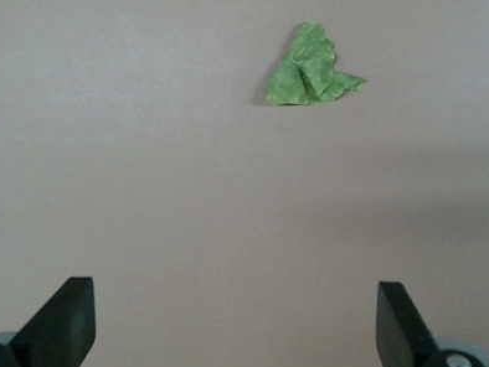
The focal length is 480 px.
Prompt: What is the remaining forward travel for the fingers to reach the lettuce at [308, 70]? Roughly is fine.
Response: approx. 43cm

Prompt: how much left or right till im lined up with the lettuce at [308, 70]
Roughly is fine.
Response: 6cm to the right

